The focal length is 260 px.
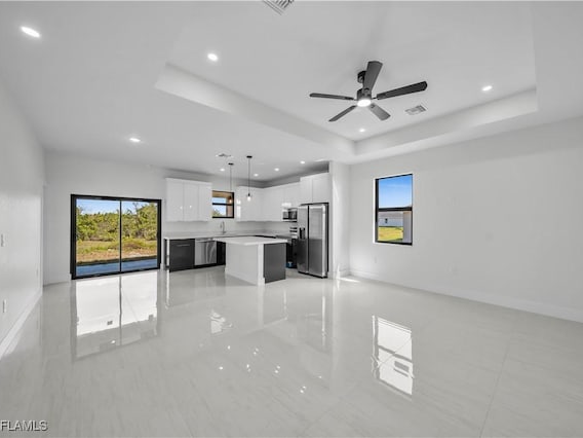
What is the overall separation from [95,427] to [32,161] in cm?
424

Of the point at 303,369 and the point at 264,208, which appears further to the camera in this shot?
the point at 264,208

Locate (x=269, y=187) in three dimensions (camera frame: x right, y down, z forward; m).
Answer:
(-0.69, -1.02, 8.46)

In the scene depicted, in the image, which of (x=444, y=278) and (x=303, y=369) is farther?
(x=444, y=278)

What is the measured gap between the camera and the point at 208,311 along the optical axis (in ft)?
12.4

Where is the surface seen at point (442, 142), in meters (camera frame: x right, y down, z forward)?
(2.65, -1.33, 4.34)

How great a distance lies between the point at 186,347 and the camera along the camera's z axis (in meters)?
2.73

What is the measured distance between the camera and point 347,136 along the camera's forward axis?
16.3 ft

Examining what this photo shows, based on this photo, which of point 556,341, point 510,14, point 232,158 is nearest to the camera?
point 510,14

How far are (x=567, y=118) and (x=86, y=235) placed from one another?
361 inches

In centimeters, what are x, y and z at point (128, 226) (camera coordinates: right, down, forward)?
(-404, 19, 664)

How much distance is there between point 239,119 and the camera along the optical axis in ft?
11.5

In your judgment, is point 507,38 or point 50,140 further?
point 50,140

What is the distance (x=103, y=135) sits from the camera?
4359 mm

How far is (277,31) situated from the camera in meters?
2.25

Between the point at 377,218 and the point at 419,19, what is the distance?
419 centimetres

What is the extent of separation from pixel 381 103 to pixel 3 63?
401 centimetres

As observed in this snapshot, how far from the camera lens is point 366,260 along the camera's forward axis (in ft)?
19.3

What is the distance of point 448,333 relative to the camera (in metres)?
2.97

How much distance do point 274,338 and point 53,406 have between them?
5.87 feet

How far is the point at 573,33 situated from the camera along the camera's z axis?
184 centimetres

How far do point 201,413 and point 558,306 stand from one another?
4.64 meters

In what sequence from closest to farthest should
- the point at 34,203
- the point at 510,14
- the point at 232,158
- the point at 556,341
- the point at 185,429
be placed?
1. the point at 185,429
2. the point at 510,14
3. the point at 556,341
4. the point at 34,203
5. the point at 232,158
